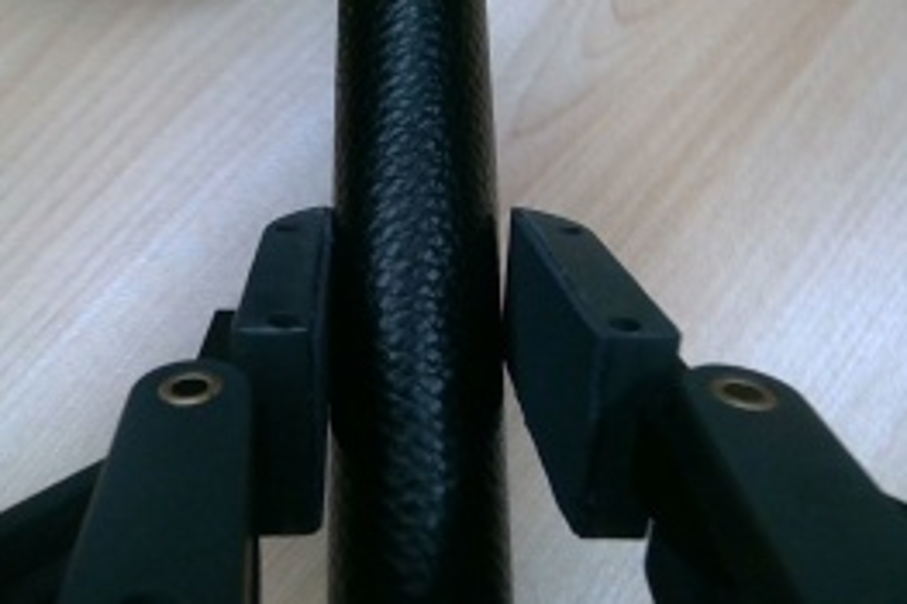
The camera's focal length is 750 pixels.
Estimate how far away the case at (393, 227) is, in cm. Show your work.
True span ≈ 2.3 cm
Opposite edges: (336, 227), (498, 227)
Span in pixels = 498 − 336 = 162 px
Distance = focal length × true span ÷ span in pixels = 750 × 2.3 ÷ 162 = 10.6 cm
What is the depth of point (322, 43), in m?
0.210
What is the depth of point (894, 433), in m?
0.167
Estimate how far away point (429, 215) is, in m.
0.099
